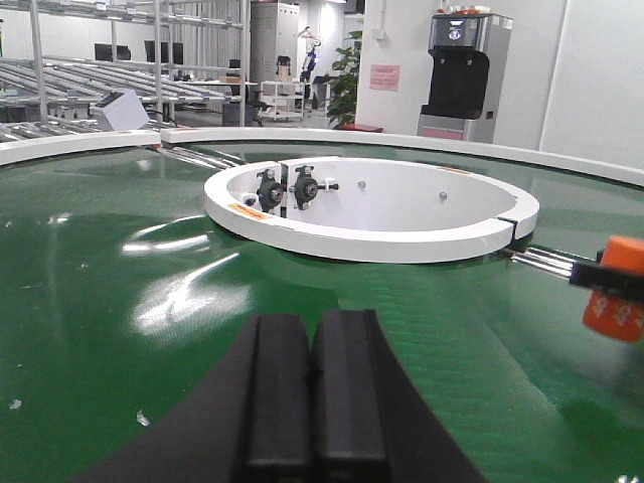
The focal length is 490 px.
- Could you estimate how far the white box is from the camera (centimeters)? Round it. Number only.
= 171
